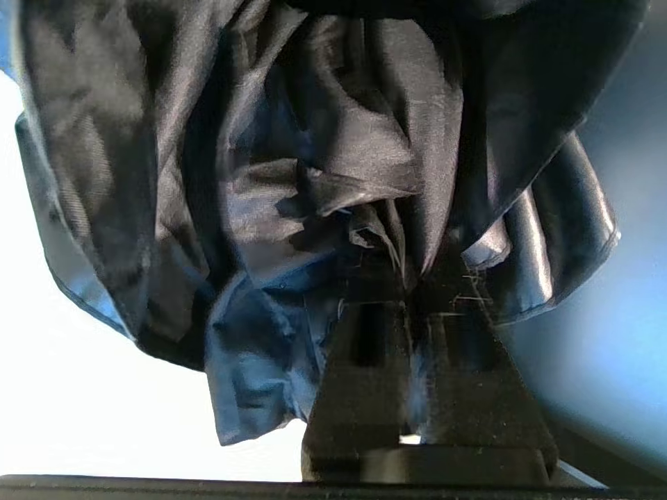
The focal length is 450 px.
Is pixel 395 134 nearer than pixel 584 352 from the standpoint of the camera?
Yes

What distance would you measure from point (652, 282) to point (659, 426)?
0.486 feet

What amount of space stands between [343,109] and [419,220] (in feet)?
0.11

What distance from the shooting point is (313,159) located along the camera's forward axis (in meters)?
0.12

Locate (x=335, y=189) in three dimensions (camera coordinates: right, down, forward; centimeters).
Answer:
(0.1, -1.5, 11.5)

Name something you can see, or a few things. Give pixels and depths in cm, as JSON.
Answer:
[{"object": "glossy fabric", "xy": [304, 160], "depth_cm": 11.9}]

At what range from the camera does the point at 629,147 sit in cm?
32.3

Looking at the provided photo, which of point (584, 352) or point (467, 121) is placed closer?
point (467, 121)

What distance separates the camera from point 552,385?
465 mm

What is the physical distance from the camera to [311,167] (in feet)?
0.39

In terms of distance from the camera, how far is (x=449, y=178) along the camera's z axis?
115mm

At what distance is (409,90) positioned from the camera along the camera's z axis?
11.4 centimetres

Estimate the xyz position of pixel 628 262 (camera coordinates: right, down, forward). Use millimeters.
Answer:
(247, 11, 357)

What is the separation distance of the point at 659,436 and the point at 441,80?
1.477 ft

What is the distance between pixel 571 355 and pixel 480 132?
1.315ft

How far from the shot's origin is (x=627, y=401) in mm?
406

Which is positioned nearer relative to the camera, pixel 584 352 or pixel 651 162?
pixel 651 162

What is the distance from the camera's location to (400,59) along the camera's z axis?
0.378 ft
